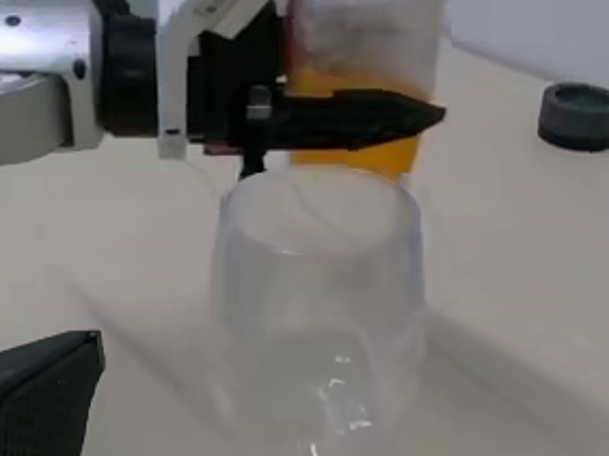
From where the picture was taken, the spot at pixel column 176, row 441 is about 38.6 cm away.
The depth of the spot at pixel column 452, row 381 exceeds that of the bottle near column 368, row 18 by 11.2 cm.
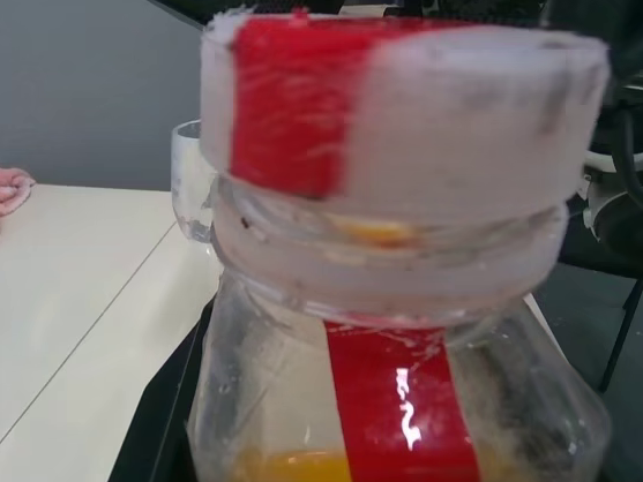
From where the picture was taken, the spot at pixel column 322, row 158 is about 6.9 cm away.
